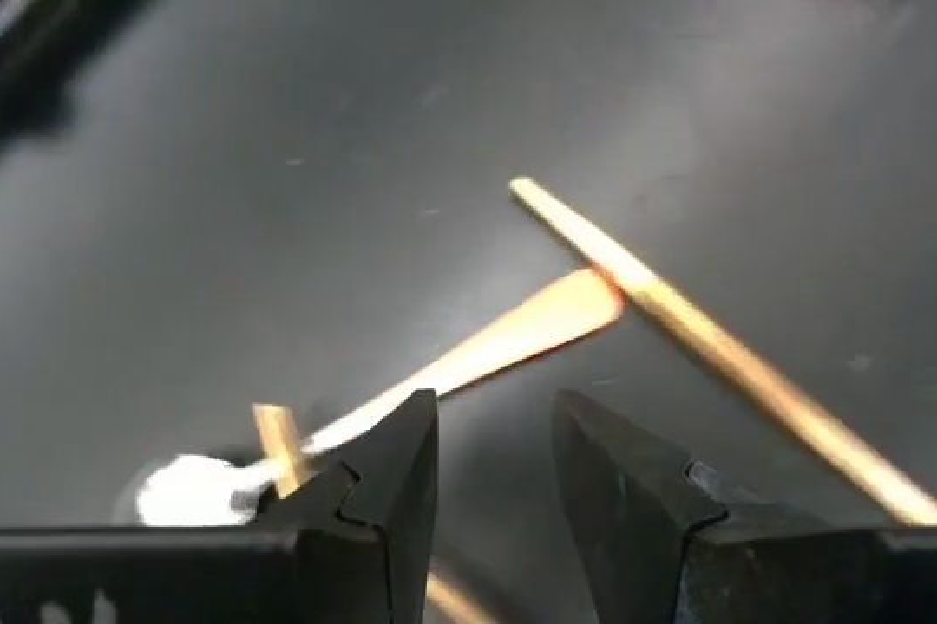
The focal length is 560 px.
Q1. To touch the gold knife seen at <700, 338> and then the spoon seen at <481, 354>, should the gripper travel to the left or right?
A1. left

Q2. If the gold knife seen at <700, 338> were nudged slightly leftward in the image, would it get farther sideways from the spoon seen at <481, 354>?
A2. no

